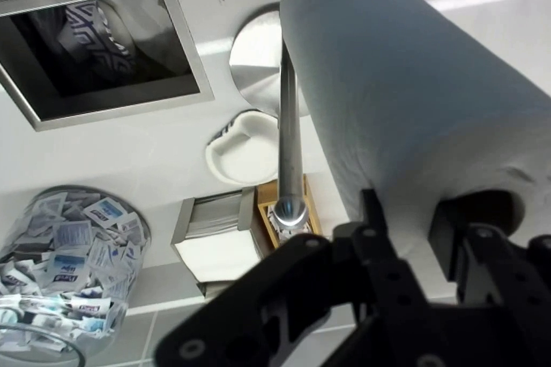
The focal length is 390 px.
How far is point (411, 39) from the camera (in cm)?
17.6
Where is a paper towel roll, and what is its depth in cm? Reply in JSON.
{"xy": [441, 129], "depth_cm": 13.4}
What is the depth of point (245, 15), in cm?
54.3
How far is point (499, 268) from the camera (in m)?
0.10
